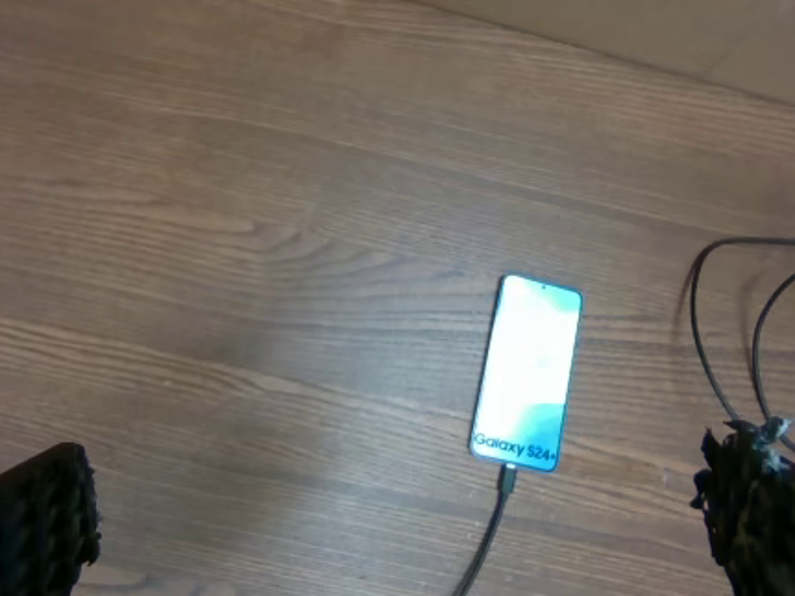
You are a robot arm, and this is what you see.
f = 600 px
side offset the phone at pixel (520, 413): Right: 4.5 in.
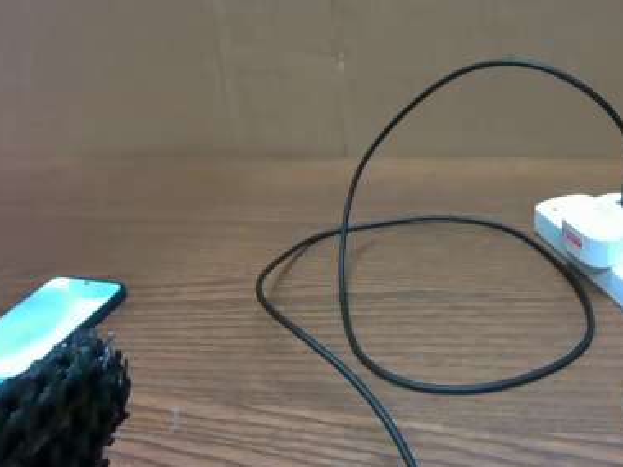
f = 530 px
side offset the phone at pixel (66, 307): Left: 9.9 in.
